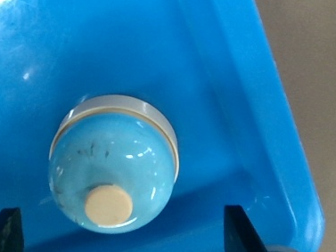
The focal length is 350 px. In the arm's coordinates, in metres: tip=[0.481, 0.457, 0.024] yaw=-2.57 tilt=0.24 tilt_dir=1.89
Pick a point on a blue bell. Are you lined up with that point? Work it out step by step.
Blue bell: pixel (112, 175)
Where the gripper would land: (122, 213)
Offset right in the image ≈ -0.001 m
Offset up in the image ≈ 0.032 m
Image right, in the arm's axes = (cos(yaw), sin(yaw)) = (cos(-2.57), sin(-2.57)) = (-0.841, -0.541)
Image up, in the arm's axes = (-sin(yaw), cos(yaw)) = (0.541, -0.841)
Move = offset right × image right + offset up × image up = -0.001 × (-0.841, -0.541) + 0.032 × (0.541, -0.841) = (0.018, -0.026) m
Goal = tip + move = (0.481, 0.457) + (0.018, -0.026) = (0.499, 0.431) m
Length of the move = √(0.018² + (-0.026)²) = 0.032 m
Lined up (within 0.02 m)? 0.032 ≥ 0.02, so no
